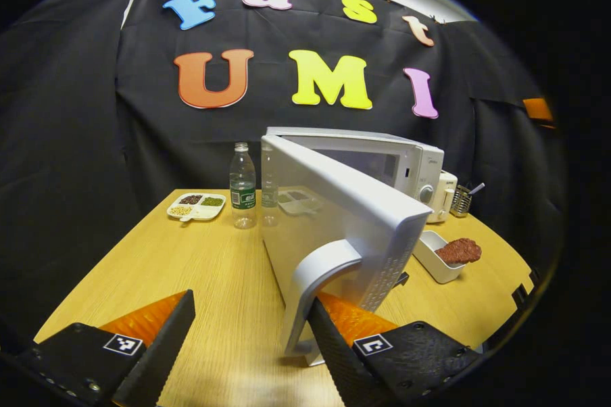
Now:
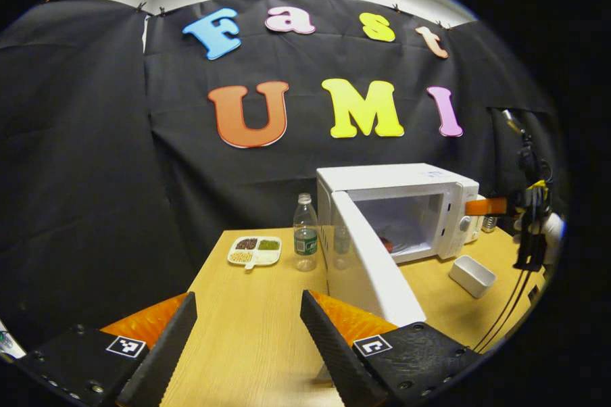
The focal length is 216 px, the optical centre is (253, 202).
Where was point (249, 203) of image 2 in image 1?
[201, 161]
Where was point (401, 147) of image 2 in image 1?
[368, 120]
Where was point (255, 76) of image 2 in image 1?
[223, 45]
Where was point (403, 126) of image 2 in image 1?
[372, 100]
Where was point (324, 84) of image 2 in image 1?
[291, 54]
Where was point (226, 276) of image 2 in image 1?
[162, 228]
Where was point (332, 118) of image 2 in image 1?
[295, 85]
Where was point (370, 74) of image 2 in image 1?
[343, 50]
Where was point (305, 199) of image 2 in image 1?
[242, 147]
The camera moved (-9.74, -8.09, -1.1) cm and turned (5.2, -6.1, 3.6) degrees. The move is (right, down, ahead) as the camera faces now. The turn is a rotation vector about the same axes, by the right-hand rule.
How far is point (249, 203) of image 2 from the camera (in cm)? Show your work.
In image 1: (201, 161)
Lens distortion: too large to triangulate
Depth by eye ≈ 79.9 cm
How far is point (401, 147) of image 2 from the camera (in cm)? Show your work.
In image 1: (368, 120)
Lens distortion: too large to triangulate
Depth by eye ≈ 70.8 cm
